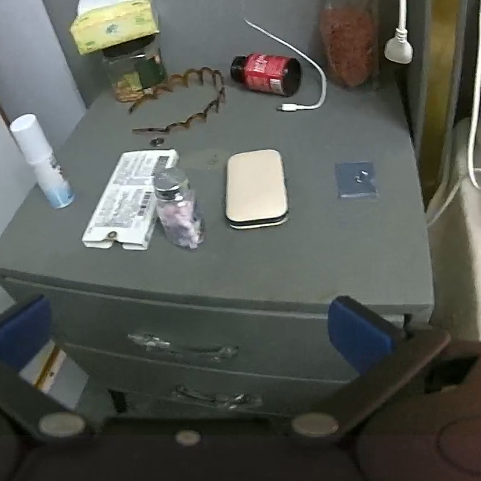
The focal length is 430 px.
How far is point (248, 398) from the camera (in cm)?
53.6
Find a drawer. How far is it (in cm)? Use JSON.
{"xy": [213, 390], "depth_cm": 54.6}
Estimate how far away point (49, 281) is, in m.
0.44
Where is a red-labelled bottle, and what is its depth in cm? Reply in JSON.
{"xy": [261, 73], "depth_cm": 54.8}
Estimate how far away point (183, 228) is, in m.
0.39
